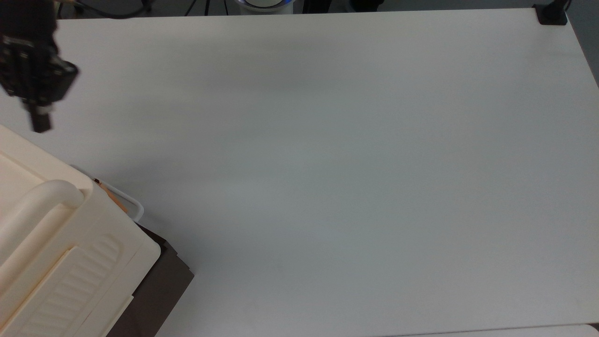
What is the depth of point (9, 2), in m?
0.45
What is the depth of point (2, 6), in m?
0.45
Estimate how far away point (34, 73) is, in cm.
50.4
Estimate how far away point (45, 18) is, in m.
0.48
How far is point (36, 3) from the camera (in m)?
0.47
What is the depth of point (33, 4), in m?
0.46
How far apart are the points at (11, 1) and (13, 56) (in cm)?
7.5
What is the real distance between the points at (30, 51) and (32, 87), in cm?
4.3
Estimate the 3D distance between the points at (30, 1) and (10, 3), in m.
0.02
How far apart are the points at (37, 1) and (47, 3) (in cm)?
1.4
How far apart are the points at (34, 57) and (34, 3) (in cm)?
6.2
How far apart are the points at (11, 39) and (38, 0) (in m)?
0.06
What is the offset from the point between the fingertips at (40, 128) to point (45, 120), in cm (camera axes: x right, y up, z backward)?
1.4, 1.0, 1.3
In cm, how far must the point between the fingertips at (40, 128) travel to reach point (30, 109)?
3.1
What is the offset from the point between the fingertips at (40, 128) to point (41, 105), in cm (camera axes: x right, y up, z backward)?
1.6, 2.7, 2.3
